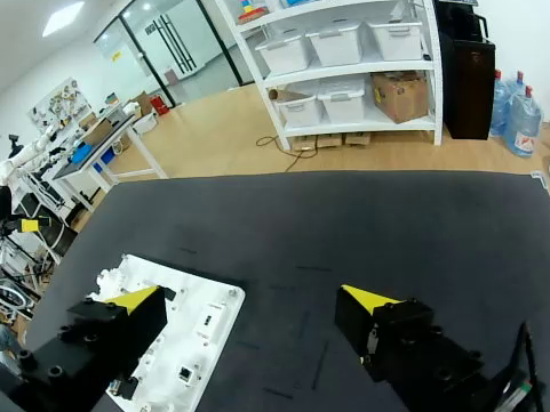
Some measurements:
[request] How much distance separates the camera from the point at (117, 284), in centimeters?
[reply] Close to 36 cm.
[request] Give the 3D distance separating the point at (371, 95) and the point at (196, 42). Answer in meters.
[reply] 2.59 m
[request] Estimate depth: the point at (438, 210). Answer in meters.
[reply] 0.27 m, roughly.
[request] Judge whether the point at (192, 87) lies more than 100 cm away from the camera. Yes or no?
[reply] Yes.
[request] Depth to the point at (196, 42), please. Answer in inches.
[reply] I'd say 104 in.
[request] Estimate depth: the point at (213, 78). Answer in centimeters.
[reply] It's roughly 307 cm from the lens.
